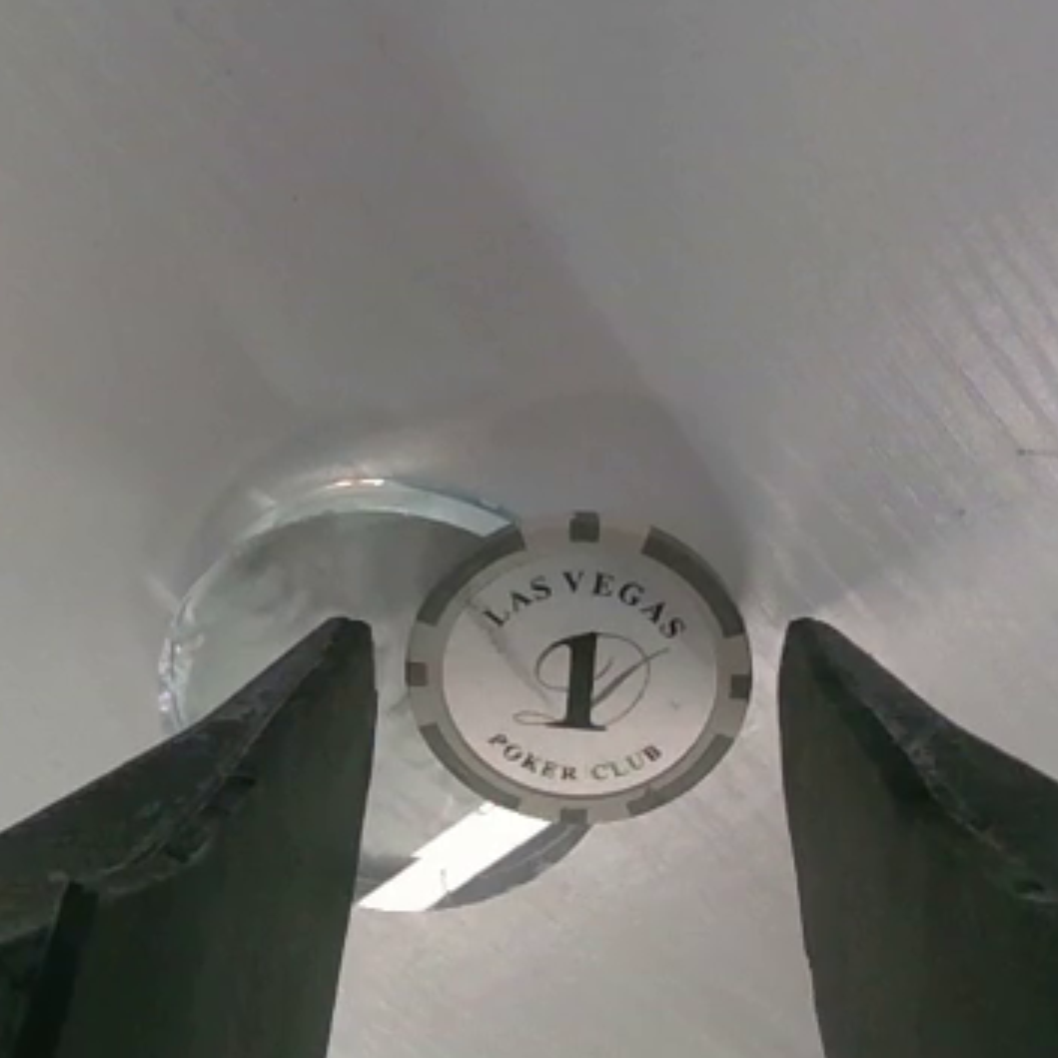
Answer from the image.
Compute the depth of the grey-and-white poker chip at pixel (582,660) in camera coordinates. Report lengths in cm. 14.7 cm
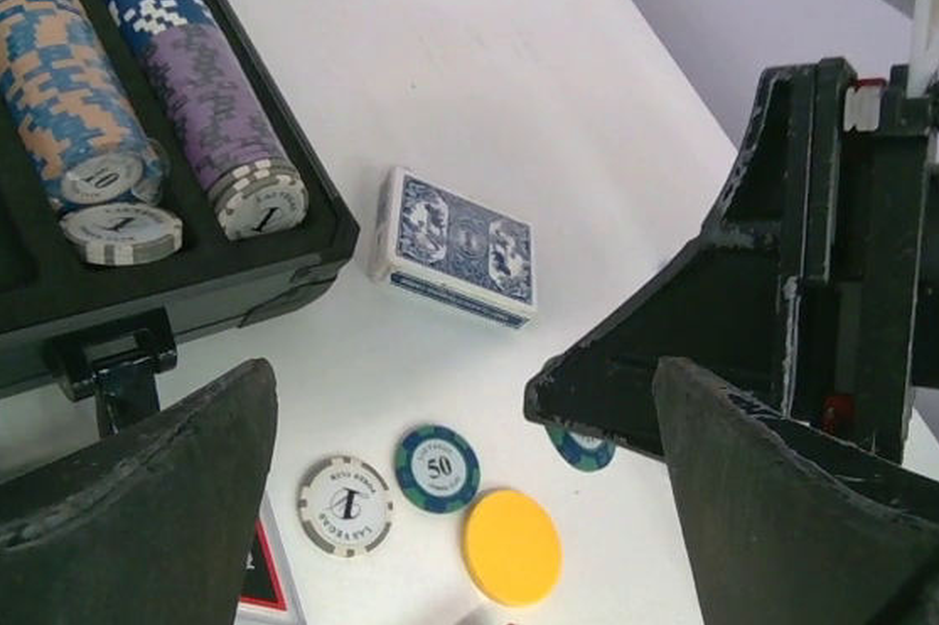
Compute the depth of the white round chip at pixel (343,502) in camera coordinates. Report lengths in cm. 29.1 cm
